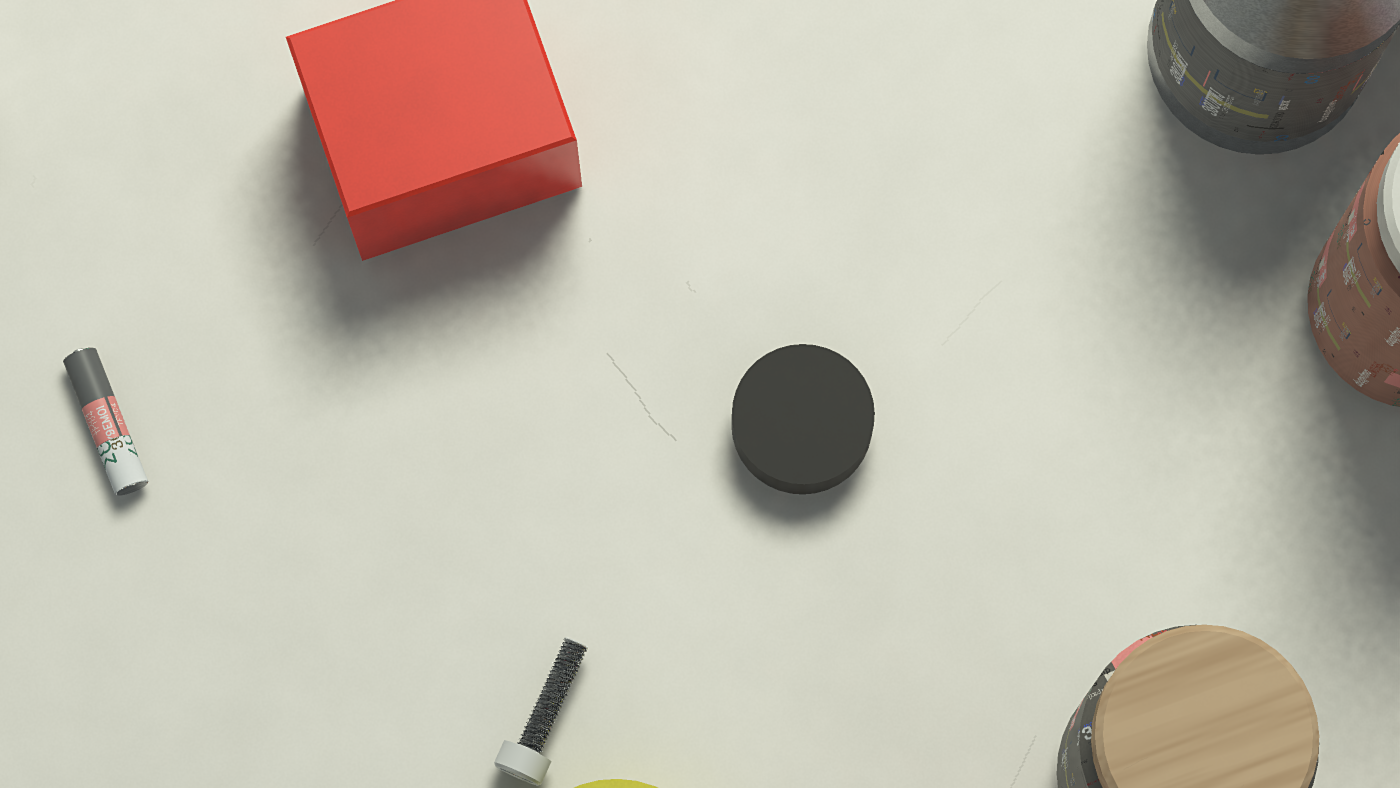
**Question:** i need the depth for the cap seen at (802,419)
(Unit: m) Leave out the unit.
**Answer:** 1.203

**Question:** What depth would a depth sensor at the camera report for the point at (311,61)? (Unit: m) Leave out the unit.
**Answer:** 1.185

**Question:** Depth estimate for the point at (1246,774), please. (Unit: m) Leave out the unit.
**Answer:** 1.099

**Question:** How much distance separates the camera from the bolt seen at (542,719)? (Unit: m) Leave out the unit.
**Answer:** 1.192

**Question:** Range to the block seen at (435,116)? (Unit: m) Leave out the unit.
**Answer:** 1.182

**Question:** What depth would a depth sensor at the camera report for the point at (777,443)? (Unit: m) Leave out the unit.
**Answer:** 1.202

**Question:** What's the camera depth reading for the battery seen at (105,421)? (Unit: m) Leave out the unit.
**Answer:** 1.210

**Question:** Say the depth of the point at (517,197). (Unit: m) Leave out the unit.
**Answer:** 1.220

